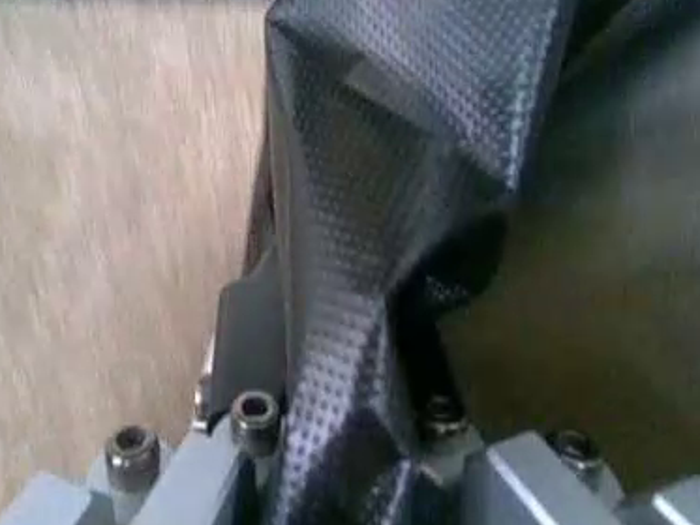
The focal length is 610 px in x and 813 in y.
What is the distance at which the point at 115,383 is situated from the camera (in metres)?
0.339

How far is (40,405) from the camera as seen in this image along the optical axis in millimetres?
321

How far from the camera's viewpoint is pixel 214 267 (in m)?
0.382

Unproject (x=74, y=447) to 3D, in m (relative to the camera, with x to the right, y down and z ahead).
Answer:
(-0.154, 0.078, 0.320)

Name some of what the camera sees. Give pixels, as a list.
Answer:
- garbage bag (411, 152)

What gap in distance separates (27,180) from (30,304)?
6.3 centimetres

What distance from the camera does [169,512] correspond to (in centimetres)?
7.5

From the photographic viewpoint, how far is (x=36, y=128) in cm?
37.0

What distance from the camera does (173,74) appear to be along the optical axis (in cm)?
41.6

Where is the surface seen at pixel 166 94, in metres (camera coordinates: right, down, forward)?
(-0.128, -0.088, 0.409)

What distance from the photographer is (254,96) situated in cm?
43.2

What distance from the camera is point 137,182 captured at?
1.256 feet
